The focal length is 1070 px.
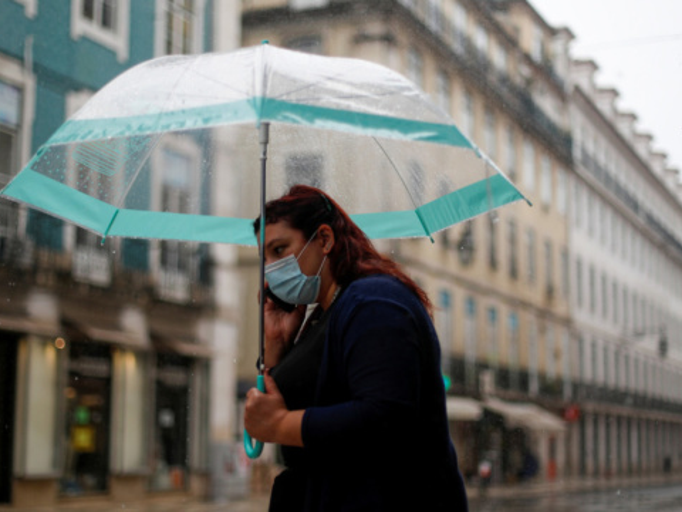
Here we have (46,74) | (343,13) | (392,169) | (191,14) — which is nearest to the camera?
(392,169)

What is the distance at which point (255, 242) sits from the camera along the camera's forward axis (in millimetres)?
3254

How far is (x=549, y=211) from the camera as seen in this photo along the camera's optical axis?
18696 mm

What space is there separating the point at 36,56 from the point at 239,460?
22.5 feet

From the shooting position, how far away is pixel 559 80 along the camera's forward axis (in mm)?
13330

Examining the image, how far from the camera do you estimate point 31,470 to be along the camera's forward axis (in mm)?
12456

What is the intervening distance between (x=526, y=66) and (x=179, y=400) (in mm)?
7221

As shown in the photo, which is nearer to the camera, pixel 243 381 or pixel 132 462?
pixel 132 462

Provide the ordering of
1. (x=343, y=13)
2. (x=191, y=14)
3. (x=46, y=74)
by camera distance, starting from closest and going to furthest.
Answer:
(x=46, y=74) → (x=191, y=14) → (x=343, y=13)

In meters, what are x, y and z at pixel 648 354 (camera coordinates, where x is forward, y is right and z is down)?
(9.56, 2.75, 0.88)

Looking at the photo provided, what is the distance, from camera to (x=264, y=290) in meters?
2.39

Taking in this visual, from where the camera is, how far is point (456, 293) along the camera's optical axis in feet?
71.3

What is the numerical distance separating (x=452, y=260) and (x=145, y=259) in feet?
27.4

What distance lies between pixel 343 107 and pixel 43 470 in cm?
1121

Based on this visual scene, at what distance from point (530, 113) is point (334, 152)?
1384 cm

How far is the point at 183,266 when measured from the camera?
16.0 meters

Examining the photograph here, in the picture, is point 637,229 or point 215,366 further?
point 215,366

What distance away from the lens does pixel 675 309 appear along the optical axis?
28.7ft

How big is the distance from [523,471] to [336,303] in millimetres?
19897

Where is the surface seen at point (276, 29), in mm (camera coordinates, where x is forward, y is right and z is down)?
(18845, -1144, -4010)

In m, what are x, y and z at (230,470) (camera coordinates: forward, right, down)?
(16.01, -1.66, 3.22)

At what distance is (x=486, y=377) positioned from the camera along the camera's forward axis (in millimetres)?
22000
